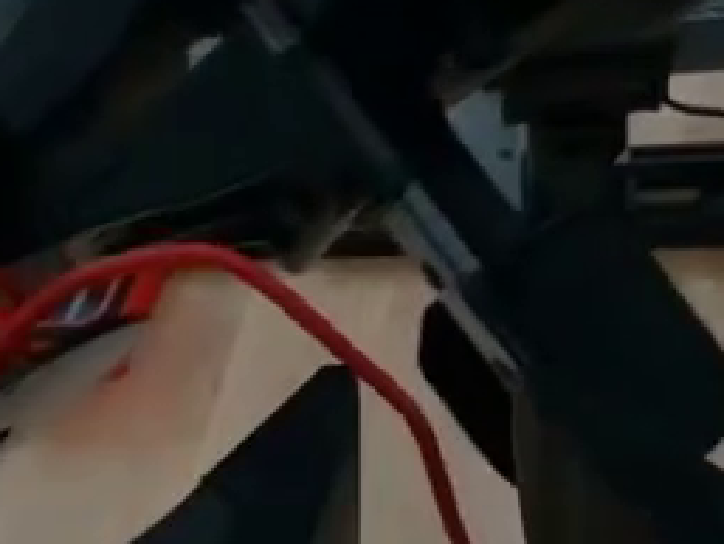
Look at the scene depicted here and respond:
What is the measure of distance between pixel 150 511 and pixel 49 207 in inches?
13.22

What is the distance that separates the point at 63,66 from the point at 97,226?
0.02 meters

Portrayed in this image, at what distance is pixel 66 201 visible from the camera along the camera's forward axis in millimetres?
134

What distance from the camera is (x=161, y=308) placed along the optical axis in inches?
21.45

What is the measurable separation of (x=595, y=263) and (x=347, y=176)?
38 mm

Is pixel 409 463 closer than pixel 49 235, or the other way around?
pixel 49 235

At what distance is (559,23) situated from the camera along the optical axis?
0.15 metres

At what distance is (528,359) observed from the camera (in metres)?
0.14

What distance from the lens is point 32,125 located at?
0.436ft

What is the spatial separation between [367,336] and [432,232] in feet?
1.18

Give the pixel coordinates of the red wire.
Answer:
[415,424]

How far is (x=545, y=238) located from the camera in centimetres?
13.4

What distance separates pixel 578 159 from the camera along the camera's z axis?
0.50 meters

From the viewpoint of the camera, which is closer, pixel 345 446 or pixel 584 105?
pixel 345 446

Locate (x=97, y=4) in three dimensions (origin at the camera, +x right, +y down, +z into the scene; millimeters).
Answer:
(-39, -40, 134)

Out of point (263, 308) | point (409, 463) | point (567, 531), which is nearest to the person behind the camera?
point (567, 531)

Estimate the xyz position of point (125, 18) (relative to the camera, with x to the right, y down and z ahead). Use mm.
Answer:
(-35, -37, 132)

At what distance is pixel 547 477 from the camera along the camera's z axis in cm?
9.0
